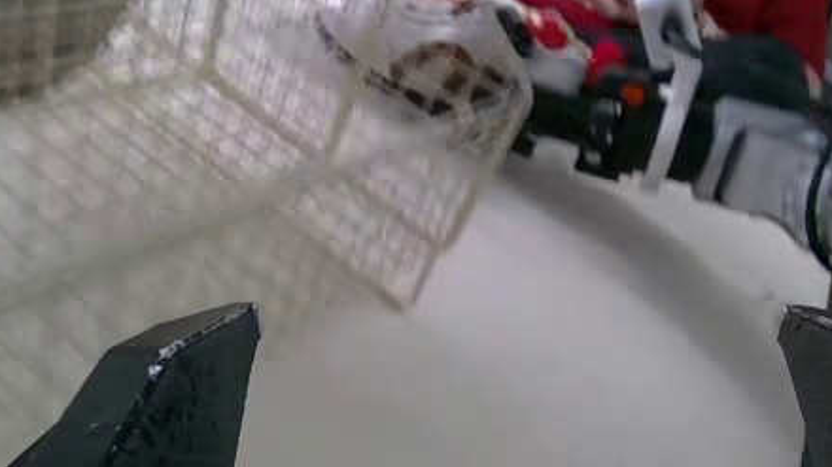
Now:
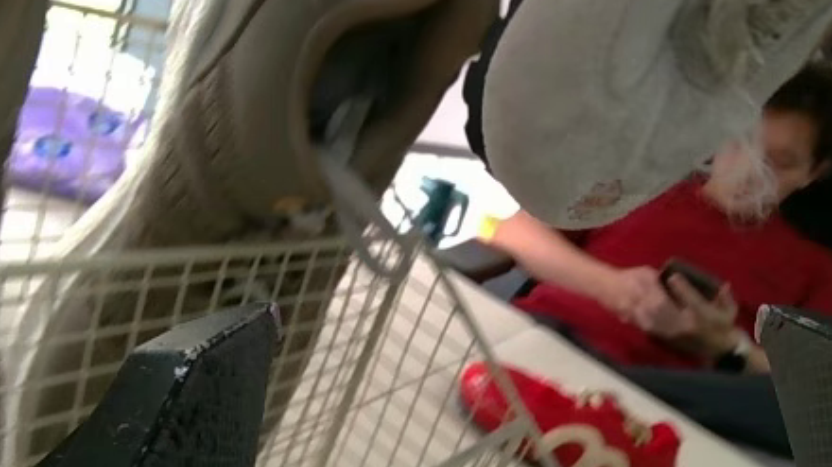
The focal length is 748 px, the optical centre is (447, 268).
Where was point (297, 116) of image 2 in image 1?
out of view
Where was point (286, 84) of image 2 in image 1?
out of view
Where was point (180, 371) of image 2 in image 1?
on the gripper
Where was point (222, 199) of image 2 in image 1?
out of view
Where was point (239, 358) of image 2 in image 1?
on the gripper
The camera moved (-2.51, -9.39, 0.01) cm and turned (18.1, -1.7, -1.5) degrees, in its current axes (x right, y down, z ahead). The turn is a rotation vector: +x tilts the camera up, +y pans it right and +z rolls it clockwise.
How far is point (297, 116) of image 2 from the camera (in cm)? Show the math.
In image 1: out of view, so can't triangulate
Depth by eye ≈ 20.3 cm
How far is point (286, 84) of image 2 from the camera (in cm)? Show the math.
In image 1: out of view, so can't triangulate
Depth by eye ≈ 19.9 cm
